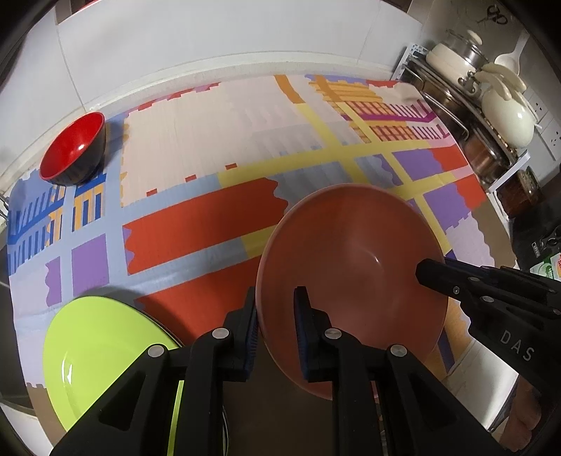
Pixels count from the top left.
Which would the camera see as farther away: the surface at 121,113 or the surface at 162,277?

the surface at 121,113

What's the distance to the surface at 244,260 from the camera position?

18.9 centimetres

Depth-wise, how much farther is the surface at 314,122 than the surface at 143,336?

15.0 centimetres

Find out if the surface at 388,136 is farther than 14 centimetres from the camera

yes

